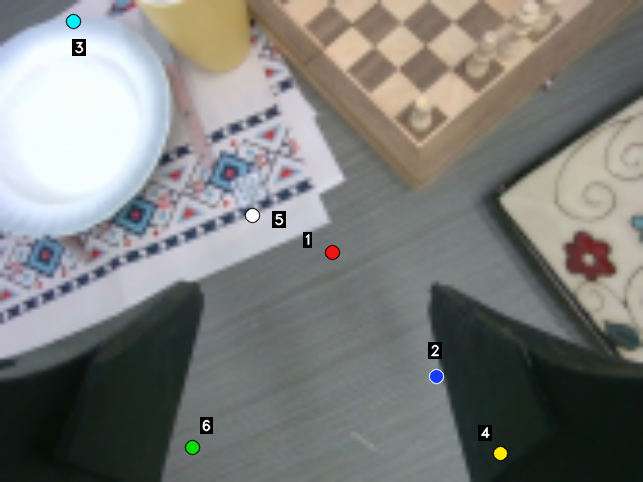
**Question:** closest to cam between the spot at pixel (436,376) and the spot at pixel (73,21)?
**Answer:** spot at pixel (436,376)

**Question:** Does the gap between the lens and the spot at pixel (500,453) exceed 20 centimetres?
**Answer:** No

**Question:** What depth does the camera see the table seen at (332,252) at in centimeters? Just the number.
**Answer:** 33.2

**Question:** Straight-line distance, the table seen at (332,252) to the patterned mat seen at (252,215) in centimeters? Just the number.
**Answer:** 7.7

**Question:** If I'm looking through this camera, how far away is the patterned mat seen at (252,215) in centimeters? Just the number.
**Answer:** 34.6

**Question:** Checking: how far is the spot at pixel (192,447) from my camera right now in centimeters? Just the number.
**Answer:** 32.1

